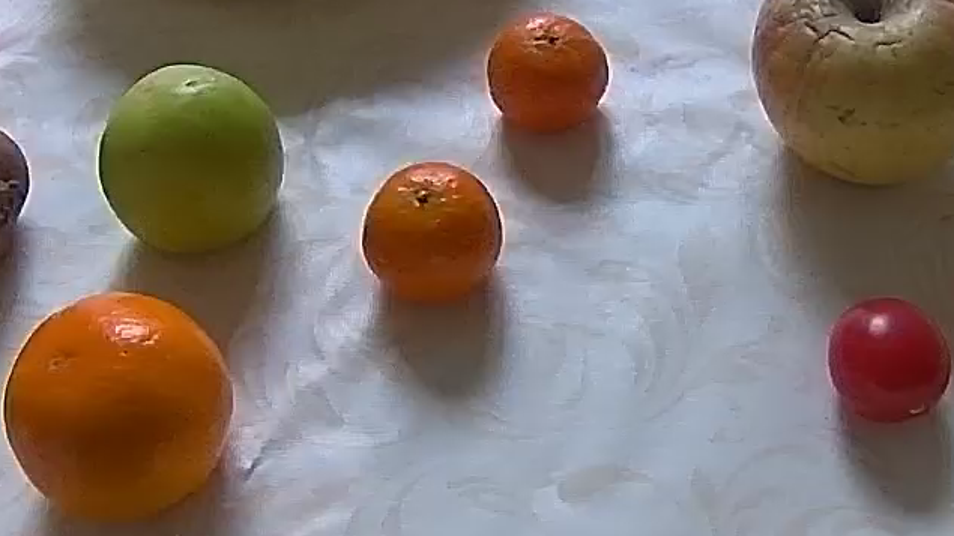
<question>If you nudge a selection box from the cherry tomato at pixel <887, 356> to the large orange at pixel <119, 397> on this image using arrow keys, do you press left or right?</question>
<answer>left</answer>
<question>Seen from the camera, does reaching the cherry tomato at pixel <887, 356> from its left put the hand between the large orange at pixel <119, 397> and the cherry tomato at pixel <887, 356>?</question>
<answer>yes</answer>
